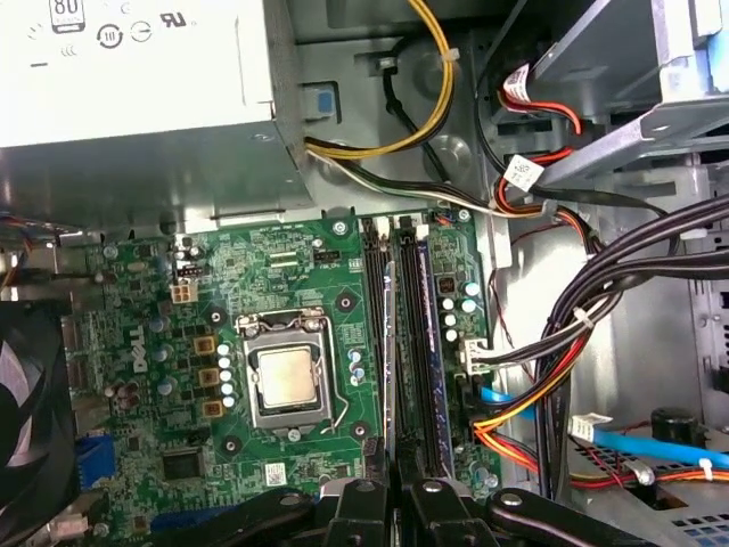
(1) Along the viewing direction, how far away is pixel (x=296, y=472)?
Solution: 26.2 centimetres
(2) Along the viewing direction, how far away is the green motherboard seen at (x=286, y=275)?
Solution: 26.2 centimetres
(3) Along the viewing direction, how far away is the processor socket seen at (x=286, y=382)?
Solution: 25.6 centimetres
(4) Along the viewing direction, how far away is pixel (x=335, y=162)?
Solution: 25.2 centimetres
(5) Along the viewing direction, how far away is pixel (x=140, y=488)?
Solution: 25.9 centimetres
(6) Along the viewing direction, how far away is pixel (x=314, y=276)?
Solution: 26.3 centimetres
